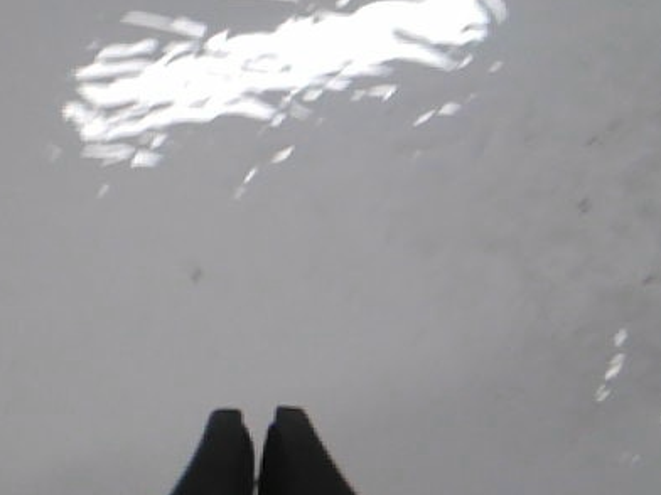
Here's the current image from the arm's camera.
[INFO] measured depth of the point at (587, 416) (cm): 22.7
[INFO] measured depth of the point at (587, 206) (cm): 24.9
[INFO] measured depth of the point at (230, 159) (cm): 22.6
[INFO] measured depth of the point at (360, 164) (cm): 23.5
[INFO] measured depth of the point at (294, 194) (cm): 22.8
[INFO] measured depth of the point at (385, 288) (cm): 22.6
